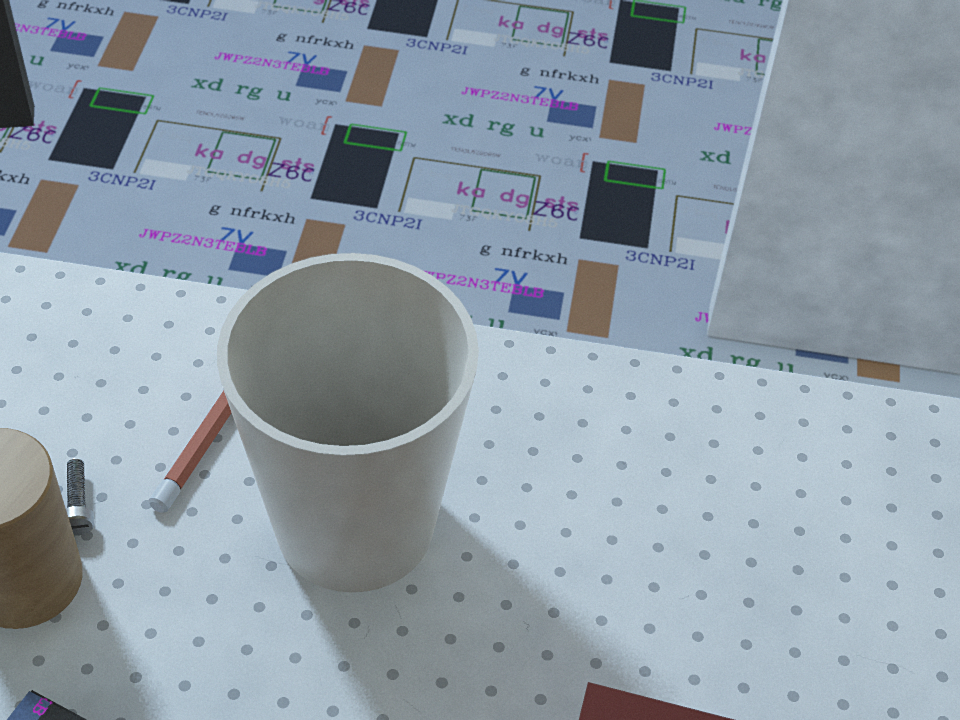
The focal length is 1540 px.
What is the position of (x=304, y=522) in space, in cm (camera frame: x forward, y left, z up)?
(46.4, 5.3, -4.9)

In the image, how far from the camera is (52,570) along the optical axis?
1.555ft

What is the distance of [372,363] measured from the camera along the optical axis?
497 millimetres

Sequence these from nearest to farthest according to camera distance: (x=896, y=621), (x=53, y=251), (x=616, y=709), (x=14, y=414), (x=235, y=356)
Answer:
(x=616, y=709) → (x=235, y=356) → (x=896, y=621) → (x=14, y=414) → (x=53, y=251)

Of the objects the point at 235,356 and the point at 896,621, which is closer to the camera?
the point at 235,356

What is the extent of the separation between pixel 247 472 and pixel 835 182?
117.0 cm

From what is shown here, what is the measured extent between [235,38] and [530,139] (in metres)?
0.44

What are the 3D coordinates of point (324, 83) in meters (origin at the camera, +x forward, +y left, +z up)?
(2.057, 0.208, 0.370)

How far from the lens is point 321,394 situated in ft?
1.65

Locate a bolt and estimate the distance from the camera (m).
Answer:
(77, 499), 0.510 m

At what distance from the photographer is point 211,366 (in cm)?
55.8

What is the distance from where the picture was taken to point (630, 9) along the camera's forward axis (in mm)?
2185

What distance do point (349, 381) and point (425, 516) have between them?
55 millimetres

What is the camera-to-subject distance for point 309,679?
481 millimetres

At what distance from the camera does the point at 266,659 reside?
48.5 centimetres

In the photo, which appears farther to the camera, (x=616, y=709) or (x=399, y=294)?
(x=399, y=294)

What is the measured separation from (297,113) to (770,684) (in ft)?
5.33

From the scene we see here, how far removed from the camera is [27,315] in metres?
0.57
